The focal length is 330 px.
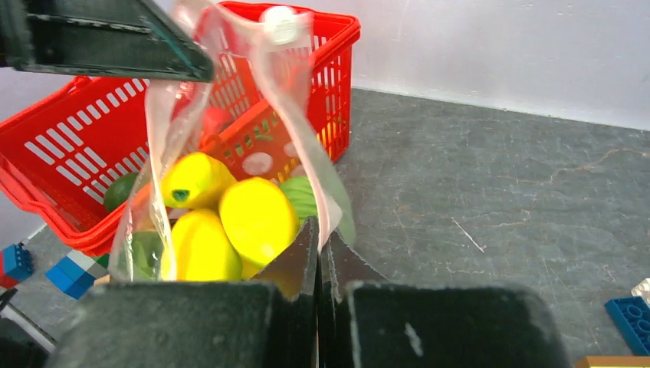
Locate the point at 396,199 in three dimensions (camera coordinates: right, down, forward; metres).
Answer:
(0.121, 0.024, 0.548)

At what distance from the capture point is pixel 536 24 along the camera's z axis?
0.551 m

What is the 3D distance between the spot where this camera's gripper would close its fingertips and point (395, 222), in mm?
390

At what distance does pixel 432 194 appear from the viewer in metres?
0.544

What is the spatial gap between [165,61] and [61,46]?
45 millimetres

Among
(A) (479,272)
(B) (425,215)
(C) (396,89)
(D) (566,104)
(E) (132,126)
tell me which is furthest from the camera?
(C) (396,89)

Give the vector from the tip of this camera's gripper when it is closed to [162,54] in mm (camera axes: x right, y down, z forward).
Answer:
(-83, -86, 25)

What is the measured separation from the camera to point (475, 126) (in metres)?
0.631

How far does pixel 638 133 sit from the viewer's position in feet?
1.835

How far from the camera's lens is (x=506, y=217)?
1.622 ft

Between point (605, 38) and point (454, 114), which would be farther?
point (454, 114)

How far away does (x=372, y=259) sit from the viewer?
19.05 inches

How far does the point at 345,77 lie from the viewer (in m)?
0.502

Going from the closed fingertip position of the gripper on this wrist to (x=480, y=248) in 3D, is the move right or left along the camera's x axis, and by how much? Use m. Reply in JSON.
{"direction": "right", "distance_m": 0.225}

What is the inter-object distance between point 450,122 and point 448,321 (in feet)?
2.225

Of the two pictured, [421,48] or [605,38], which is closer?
[605,38]

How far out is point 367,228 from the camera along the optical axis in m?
0.520

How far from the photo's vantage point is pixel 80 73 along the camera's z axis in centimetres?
16.0

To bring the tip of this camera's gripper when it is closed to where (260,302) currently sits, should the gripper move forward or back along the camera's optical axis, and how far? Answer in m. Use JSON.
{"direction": "back", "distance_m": 0.116}

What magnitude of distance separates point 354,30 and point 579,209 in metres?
0.417

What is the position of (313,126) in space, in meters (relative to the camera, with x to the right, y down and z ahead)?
(-0.015, -0.088, 0.494)

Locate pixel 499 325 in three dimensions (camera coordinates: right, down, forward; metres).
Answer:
(0.017, 0.013, 0.031)

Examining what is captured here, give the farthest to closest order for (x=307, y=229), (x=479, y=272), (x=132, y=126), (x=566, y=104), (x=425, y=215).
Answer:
(x=566, y=104)
(x=132, y=126)
(x=425, y=215)
(x=479, y=272)
(x=307, y=229)

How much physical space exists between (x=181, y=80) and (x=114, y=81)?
0.423m

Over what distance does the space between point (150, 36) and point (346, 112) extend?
1.364 ft

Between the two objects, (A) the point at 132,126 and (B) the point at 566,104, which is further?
(B) the point at 566,104

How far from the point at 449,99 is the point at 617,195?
0.336 meters
